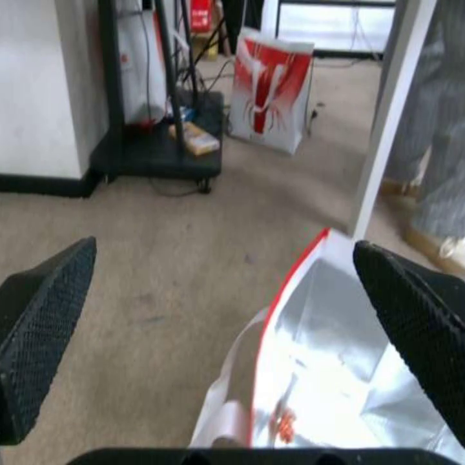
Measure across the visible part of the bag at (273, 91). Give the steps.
True size ≈ 29.1 cm
Endpoints: (233, 87), (308, 95)
Apparent size = √((308 - 233)² + (95 - 87)²) = 75 px
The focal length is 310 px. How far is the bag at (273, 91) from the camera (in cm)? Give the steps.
Depth = focal length × true size / apparent size = 310 × 29.1 / 75 = 120.3 cm
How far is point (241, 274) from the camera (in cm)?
75.0
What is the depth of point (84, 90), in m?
0.924
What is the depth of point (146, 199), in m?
0.970
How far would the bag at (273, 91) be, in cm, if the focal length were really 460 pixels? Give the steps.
Depth = focal length × true size / apparent size = 460 × 29.1 / 75 = 178.5 cm
